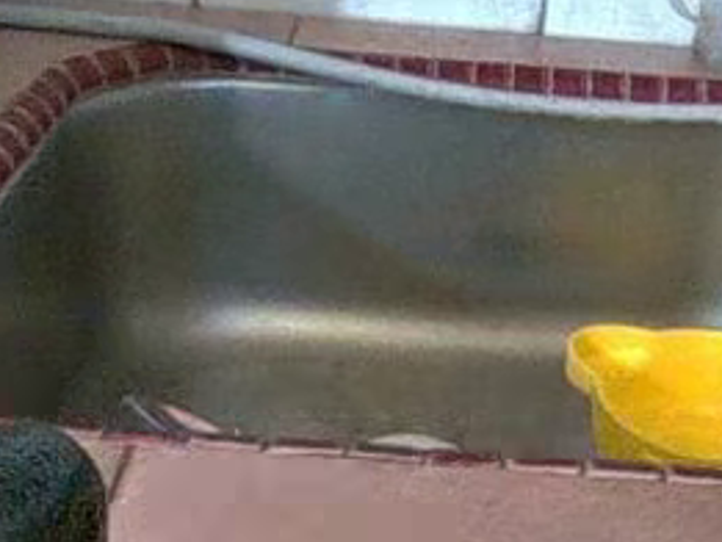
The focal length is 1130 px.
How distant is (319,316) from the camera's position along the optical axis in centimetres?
59.2

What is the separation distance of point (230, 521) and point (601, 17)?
0.45m

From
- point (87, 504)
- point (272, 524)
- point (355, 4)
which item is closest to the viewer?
point (87, 504)

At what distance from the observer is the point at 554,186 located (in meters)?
0.56

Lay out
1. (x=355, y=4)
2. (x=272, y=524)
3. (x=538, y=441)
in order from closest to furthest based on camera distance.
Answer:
1. (x=272, y=524)
2. (x=538, y=441)
3. (x=355, y=4)

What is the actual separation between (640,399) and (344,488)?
28.0 centimetres

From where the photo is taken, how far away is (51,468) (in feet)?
0.30

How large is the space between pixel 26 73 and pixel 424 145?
0.19 meters

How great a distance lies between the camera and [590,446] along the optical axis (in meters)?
0.54

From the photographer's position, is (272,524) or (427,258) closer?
(272,524)

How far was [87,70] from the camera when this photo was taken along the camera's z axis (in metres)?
0.52

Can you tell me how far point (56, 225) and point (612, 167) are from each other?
0.875 feet

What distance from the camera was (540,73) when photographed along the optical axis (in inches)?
22.27

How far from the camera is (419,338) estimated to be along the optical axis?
593 mm

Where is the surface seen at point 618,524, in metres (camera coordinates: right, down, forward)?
(0.058, 0.057, 0.245)

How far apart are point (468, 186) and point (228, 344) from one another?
0.481 ft

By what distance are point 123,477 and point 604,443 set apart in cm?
28.6

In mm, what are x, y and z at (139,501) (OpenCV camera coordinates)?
(-49, 51, 243)

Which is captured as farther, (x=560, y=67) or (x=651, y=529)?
(x=560, y=67)

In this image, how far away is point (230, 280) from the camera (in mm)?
581

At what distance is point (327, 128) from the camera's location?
557 mm

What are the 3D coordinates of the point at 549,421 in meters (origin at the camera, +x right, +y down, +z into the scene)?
(0.094, 0.075, 0.553)
